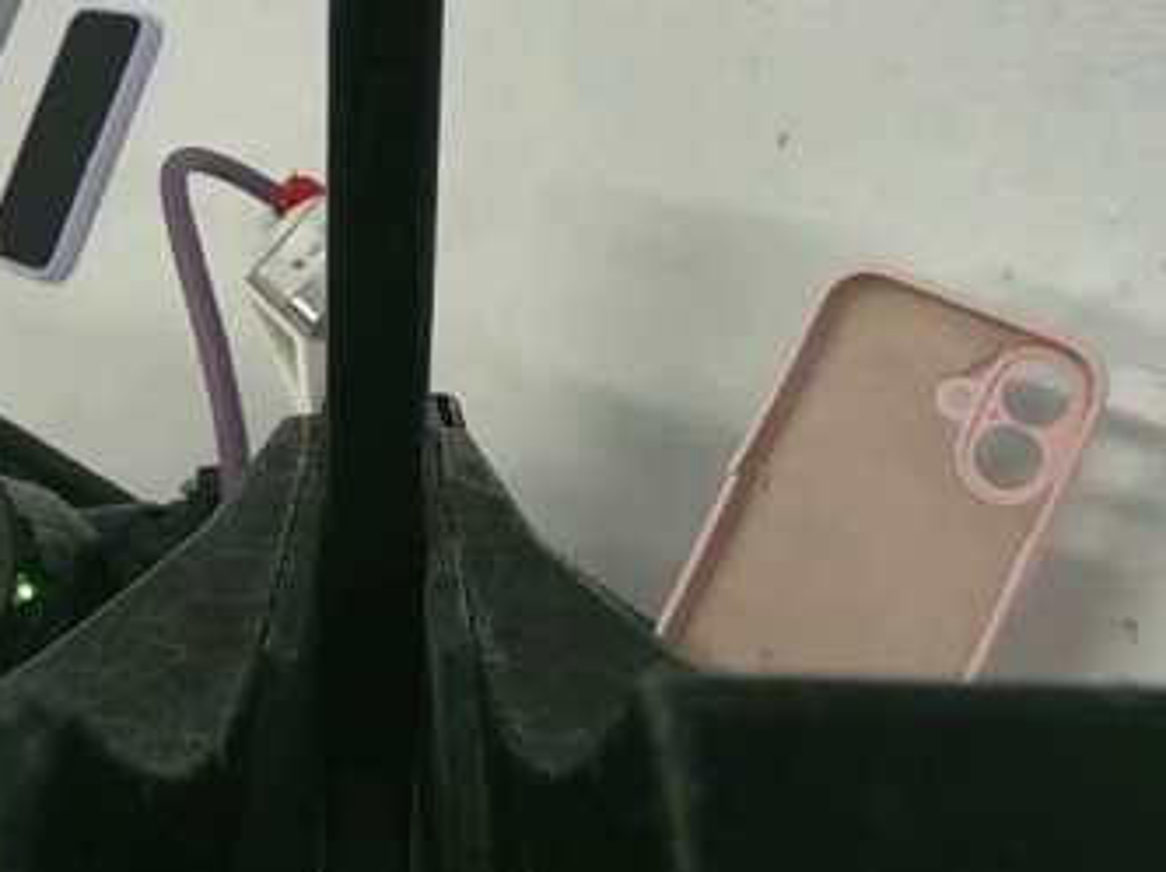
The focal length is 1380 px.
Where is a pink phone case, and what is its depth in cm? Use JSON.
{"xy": [912, 453], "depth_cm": 39.5}
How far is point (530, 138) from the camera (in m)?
0.54
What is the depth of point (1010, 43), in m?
0.43
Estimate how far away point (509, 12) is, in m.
0.57
